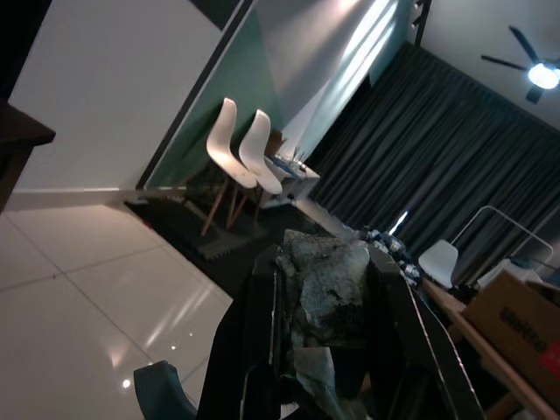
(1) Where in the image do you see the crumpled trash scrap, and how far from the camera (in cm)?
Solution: (319, 283), 8.5 cm
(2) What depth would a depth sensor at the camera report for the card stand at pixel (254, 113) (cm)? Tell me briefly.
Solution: No card stand in view, so I can't say.
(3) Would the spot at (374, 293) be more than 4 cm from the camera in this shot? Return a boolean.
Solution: True
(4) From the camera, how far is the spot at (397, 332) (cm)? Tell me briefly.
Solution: About 7.1 cm.
